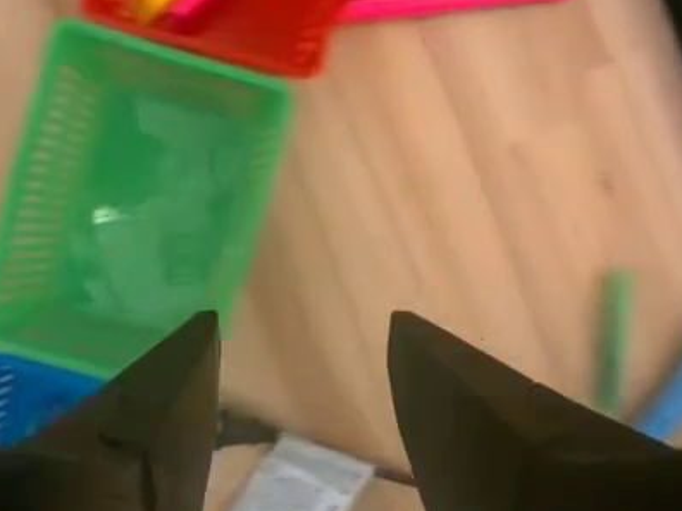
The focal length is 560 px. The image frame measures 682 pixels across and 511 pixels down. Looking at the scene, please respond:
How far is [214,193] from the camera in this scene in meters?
0.30

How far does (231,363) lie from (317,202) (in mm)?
102

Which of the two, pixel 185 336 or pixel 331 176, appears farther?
pixel 331 176

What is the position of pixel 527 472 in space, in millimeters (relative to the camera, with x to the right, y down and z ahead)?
(20, 24, 66)

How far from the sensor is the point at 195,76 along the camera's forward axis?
253 millimetres

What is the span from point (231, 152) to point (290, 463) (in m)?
0.18

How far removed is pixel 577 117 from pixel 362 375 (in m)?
0.19

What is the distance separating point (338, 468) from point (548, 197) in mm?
193

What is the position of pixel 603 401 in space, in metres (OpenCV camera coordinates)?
(0.148, 0.084, 0.348)

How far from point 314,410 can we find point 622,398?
0.585 feet

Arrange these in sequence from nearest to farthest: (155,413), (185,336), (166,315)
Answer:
(155,413), (185,336), (166,315)

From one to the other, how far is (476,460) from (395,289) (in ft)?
0.81

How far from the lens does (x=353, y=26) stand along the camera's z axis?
12.05 inches

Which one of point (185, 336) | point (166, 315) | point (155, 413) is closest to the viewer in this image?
point (155, 413)

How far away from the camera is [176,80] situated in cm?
26.0

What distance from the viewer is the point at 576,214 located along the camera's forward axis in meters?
0.34

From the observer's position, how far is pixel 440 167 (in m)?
0.32

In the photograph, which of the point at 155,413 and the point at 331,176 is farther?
the point at 331,176

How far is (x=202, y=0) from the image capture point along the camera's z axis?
280 millimetres

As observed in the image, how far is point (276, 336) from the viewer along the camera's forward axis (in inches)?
12.30

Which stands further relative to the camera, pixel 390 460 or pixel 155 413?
pixel 390 460

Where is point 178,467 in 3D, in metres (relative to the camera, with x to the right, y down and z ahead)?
(-0.020, 0.027, 0.068)

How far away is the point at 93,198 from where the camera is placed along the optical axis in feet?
0.94
